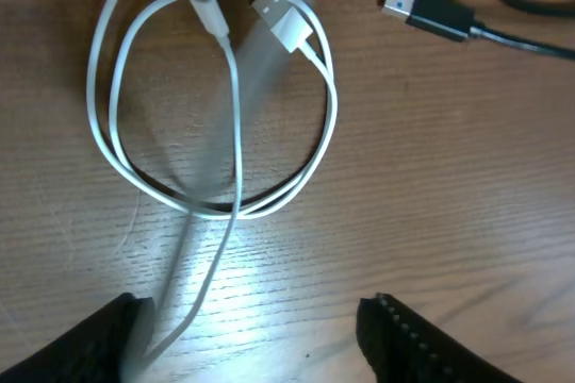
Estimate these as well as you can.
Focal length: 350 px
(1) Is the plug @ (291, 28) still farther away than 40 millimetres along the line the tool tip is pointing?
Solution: Yes
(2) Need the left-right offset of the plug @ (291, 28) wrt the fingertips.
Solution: Right by 15 millimetres
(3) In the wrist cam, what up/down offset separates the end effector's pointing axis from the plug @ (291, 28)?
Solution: Up by 70 millimetres
